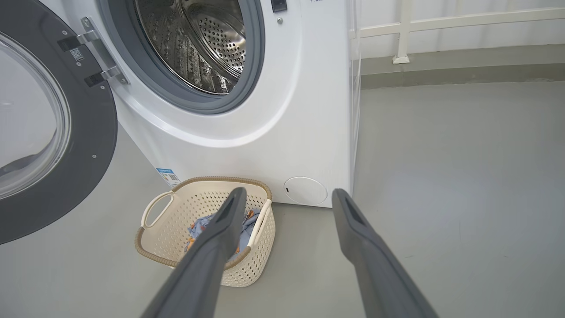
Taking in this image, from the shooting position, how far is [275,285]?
17.20 inches

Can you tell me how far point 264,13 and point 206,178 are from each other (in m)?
0.41

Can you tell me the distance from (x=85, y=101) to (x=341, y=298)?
61.6 cm

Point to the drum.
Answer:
[199,43]

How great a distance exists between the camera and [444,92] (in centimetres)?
84.3

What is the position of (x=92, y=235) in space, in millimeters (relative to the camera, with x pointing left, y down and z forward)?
(612, 253, 678)

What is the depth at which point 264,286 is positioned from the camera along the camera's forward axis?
0.44 meters

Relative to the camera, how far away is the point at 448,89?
2.788 feet

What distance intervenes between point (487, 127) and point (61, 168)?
108.7 centimetres

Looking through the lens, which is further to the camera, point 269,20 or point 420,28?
point 420,28

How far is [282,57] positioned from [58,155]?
45.6 centimetres

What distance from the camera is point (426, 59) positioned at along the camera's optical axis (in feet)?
3.07

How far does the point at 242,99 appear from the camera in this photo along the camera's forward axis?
1.368 feet

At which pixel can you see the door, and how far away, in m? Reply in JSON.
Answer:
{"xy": [95, 146], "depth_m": 0.439}

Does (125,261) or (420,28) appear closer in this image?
(125,261)

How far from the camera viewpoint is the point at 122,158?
1.03 metres

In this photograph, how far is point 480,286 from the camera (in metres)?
0.35

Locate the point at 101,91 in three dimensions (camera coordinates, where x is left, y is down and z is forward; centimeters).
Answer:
(36.5, -13.4, 42.9)

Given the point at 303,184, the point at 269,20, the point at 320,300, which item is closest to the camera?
the point at 269,20
